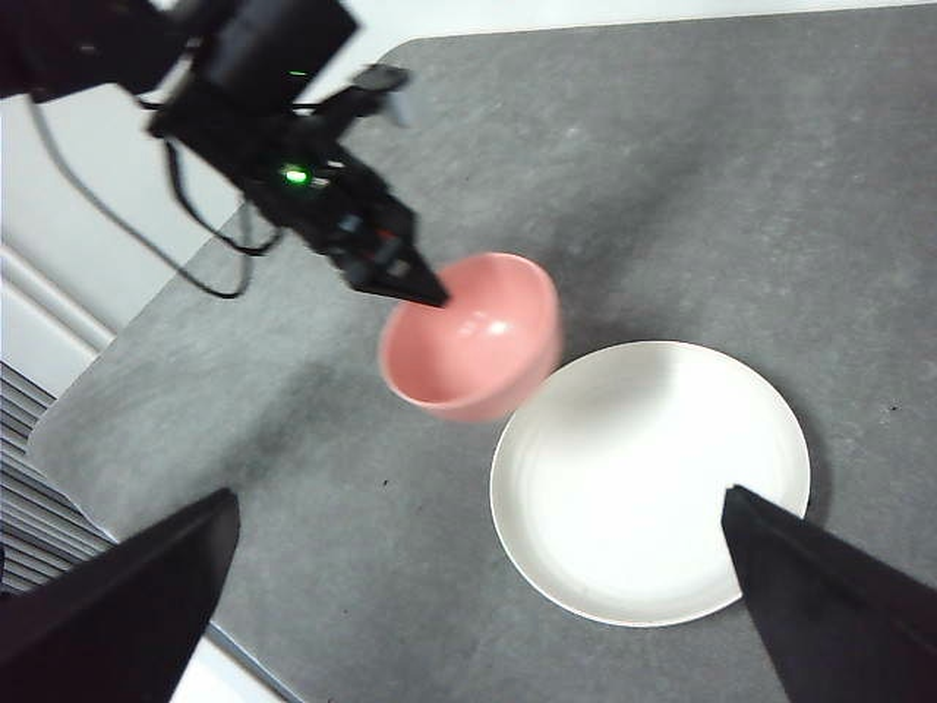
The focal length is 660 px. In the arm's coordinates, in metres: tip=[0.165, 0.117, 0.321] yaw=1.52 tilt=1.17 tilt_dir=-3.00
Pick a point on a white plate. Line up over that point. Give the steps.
White plate: pixel (652, 485)
Where the gripper would land: below the image
Gap right in the image ≈ -0.006 m
Gap up in the image ≈ 0.173 m
Image right, in the arm's axes = (cos(yaw), sin(yaw)) = (cos(1.52), sin(1.52)) = (0.051, 0.999)
Image up, in the arm's axes = (-sin(yaw), cos(yaw)) = (-0.999, 0.051)
Move = gap right × image right + gap up × image up = -0.006 × (0.051, 0.999) + 0.173 × (-0.999, 0.051) = (-0.173, 0.003) m
New position = tip + move = (0.165, 0.117) + (-0.173, 0.003) = (-0.008, 0.120) m
Distance to move = √((-0.173)² + 0.003²) = 0.173 m
Lined up already (within 0.02 m)? 0.173 ≥ 0.02, so no
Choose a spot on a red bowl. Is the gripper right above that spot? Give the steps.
Red bowl: pixel (472, 356)
Where the gripper would land: below the image
Gap right in the image ≈ -0.110 m
Gap up in the image ≈ 0.275 m
Image right, in the arm's axes = (cos(yaw), sin(yaw)) = (cos(1.52), sin(1.52)) = (0.051, 0.999)
Image up, in the arm's axes = (-sin(yaw), cos(yaw)) = (-0.999, 0.051)
Move = gap right × image right + gap up × image up = -0.110 × (0.051, 0.999) + 0.275 × (-0.999, 0.051) = (-0.280, -0.096) m
New position = tip + move = (0.165, 0.117) + (-0.280, -0.096) = (-0.115, 0.021) m
Distance to move = √((-0.280)² + (-0.096)²) = 0.296 m
Lined up (within 0.02 m)? 0.296 ≥ 0.02, so no
